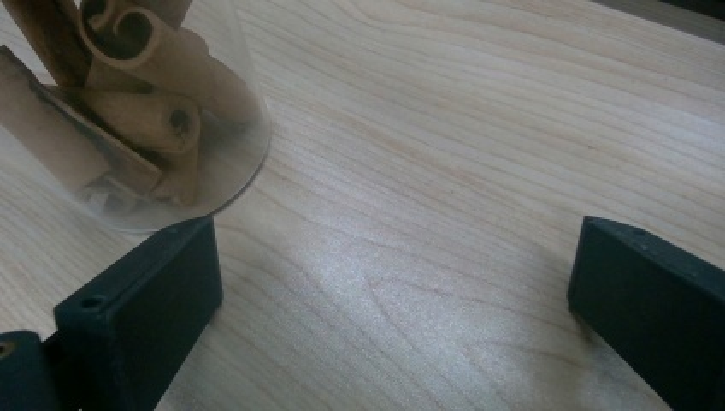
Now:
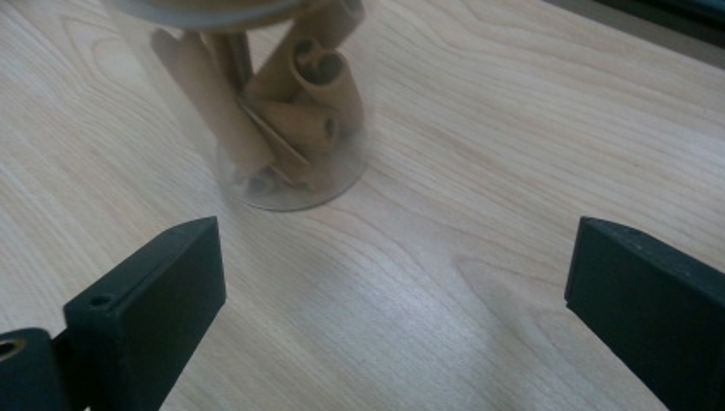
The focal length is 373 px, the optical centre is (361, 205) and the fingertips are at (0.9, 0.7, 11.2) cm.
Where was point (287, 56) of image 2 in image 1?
[77, 23]
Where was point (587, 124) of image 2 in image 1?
[531, 101]
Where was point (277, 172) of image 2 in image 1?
[116, 184]
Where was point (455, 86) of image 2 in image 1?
[375, 65]
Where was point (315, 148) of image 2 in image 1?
[167, 149]
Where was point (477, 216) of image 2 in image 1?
[398, 223]
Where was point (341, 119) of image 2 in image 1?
[202, 109]
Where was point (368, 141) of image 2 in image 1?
[264, 136]
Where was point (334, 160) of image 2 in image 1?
[221, 163]
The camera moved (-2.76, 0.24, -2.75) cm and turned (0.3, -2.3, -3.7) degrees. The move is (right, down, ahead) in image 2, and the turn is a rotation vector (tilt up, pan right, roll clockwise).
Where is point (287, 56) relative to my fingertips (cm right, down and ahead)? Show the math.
In image 1: (77, 23)
Lens distortion: small
Corrected for the turn = (77, 23) rotated by (-0.3, 2.3, 3.7) degrees = (112, 14)
Parallax in x = 112 − 287 = -175 px
Pixels from centre = 112 − 361 = -249 px
Depth = (focal length × move right − pixels from centre × move ahead) ÷ parallax = (373 × (-2.76) − (-249) × (-2.75)) ÷ (-175) = (-1029.48 − 684.75) ÷ (-175) = -1714.23 ÷ (-175) = 9.8 cm
Right of the camera = (x − centre x) × depth ÷ focal length = (287 − 361) × 9.8 ÷ 373 = -1.9 cm
Down from the camera = (y − centre y) × depth ÷ focal length = (56 − 205) × 9.8 ÷ 373 = -3.9 cm
Offset = (right, down, depth) − fingertips = (-1.9, -3.9, 9.8) − (0.9, 0.7, 11.2) = (-2.8, -4.6, -1.4) cm
Between the fingers? no
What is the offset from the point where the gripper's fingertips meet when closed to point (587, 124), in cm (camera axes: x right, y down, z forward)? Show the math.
In image 1: (531, 101)
Lens distortion: small
Corrected for the turn = (531, 101) rotated by (-0.3, 2.3, 3.7) degrees = (556, 113)
Parallax in x = 556 − 587 = -31 px
Pixels from centre = 556 − 361 = 195 px
Depth = (focal length × move right − pixels from centre × move ahead) ÷ parallax = (373 × (-2.76) − 195 × (-2.75)) ÷ (-31) = (-1029.48 − (-536.25)) ÷ (-31) = -493.23 ÷ (-31) = 15.9 cm
Right of the camera = (x − centre x) × depth ÷ focal length = (587 − 361) × 15.9 ÷ 373 = 9.6 cm
Down from the camera = (y − centre y) × depth ÷ focal length = (124 − 205) × 15.9 ÷ 373 = -3.5 cm
Offset = (right, down, depth) − fingertips = (9.6, -3.5, 15.9) − (0.9, 0.7, 11.2) = (8.7, -4.2, 4.7) cm
Between the fingers? no
